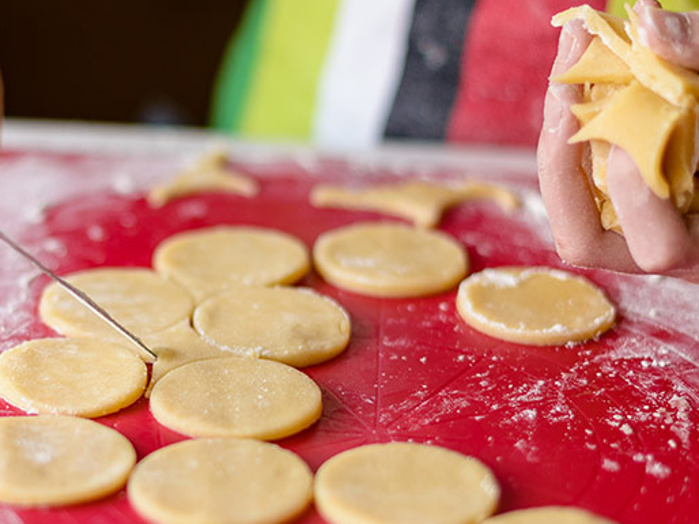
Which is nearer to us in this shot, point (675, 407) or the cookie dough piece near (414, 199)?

Point (675, 407) is nearer.

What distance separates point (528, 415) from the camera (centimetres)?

I'd say 63.3 cm.

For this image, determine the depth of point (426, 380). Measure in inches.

Looks like 25.7 in.

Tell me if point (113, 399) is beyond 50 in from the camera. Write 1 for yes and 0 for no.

0

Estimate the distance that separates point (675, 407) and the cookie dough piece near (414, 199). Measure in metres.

Around 0.166 m, point to point.

